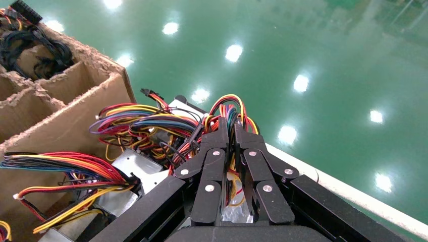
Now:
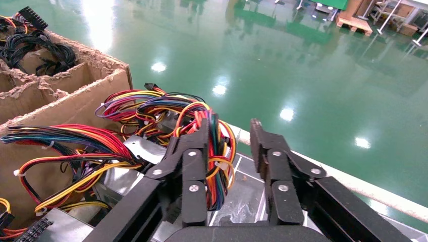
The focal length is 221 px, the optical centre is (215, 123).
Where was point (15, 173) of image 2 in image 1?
[15, 196]
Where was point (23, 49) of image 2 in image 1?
[18, 48]
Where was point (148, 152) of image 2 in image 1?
[140, 169]
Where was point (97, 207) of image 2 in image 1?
[96, 213]
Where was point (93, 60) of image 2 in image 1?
[89, 59]
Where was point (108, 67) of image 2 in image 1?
[104, 69]
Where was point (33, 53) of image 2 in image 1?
[29, 50]
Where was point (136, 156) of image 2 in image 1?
[129, 175]
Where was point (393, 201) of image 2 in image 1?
[386, 211]
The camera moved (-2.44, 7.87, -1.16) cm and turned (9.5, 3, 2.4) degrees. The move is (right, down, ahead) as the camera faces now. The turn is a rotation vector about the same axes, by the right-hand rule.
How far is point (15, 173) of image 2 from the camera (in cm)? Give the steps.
Match in image 1: (15, 196)
Lens distortion: small
Without the rotation = (15, 196) rotated by (-9.5, -3, -2.4) degrees = (-20, 255)
Shift in y = 255 - 173 = 82 px
Pixels from centre = 255 - 123 = 132 px
Depth = (focal length × move down - pixels from centre × move ahead) / shift = (221 × 7.87 - 132 × (-1.16)) / 82 = (1739.27 - (-153.12)) / 82 = 1892.39 / 82 = 23.1 cm
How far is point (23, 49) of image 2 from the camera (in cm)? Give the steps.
Match in image 1: (18, 48)
Lens distortion: small
Without the rotation = (18, 48) rotated by (-9.5, -3, -2.4) degrees = (2, 93)
Shift in y = 93 - 49 = 44 px
Pixels from centre = 93 - 123 = -30 px
Depth = (focal length × move down - pixels from centre × move ahead) / shift = (221 × 7.87 - (-30) × (-1.16)) / 44 = (1739.27 - 34.8) / 44 = 1704.47 / 44 = 38.7 cm
